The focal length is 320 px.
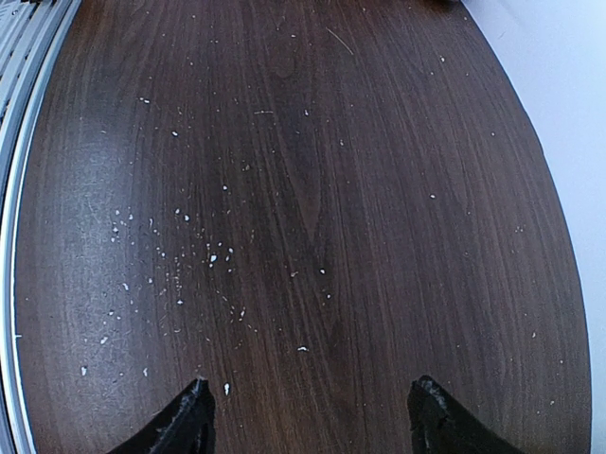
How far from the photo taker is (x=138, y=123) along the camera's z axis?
262 mm

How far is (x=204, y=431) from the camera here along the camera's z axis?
3.19 inches

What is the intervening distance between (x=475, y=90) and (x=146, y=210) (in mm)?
472

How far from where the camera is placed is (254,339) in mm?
238

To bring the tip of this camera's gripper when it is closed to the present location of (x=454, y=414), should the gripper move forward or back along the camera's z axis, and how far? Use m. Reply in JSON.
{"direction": "back", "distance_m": 0.027}

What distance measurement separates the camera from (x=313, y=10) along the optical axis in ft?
1.225

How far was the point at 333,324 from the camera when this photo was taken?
25.8 cm

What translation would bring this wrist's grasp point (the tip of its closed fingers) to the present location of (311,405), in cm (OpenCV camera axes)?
(0.2, 9.2, 14.1)

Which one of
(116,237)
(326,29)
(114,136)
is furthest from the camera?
(326,29)

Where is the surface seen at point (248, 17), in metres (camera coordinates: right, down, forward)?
(-0.073, -0.258, 0.338)

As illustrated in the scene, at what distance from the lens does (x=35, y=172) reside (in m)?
0.220

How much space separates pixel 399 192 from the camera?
12.41 inches

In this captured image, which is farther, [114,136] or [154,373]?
[114,136]

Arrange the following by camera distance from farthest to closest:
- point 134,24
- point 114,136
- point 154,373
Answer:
point 134,24 > point 114,136 > point 154,373

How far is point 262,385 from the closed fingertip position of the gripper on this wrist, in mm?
158

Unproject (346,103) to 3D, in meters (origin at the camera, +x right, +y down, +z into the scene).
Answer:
(0.042, -0.132, 0.332)

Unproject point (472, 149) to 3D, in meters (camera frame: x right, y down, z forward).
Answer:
(0.214, -0.097, 0.371)

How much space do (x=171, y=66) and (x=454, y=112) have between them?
0.352 m

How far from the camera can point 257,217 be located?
0.268m

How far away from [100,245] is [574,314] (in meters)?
0.591

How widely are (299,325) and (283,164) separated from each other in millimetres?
143

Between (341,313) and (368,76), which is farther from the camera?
(368,76)

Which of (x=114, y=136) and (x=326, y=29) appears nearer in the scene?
(x=114, y=136)

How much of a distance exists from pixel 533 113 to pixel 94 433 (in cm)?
71.9

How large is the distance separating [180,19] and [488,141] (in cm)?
43.1

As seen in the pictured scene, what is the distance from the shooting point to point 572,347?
1.092ft

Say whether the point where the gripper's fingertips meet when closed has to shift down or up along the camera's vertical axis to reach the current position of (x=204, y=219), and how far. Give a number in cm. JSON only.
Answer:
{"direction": "up", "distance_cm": 5.9}
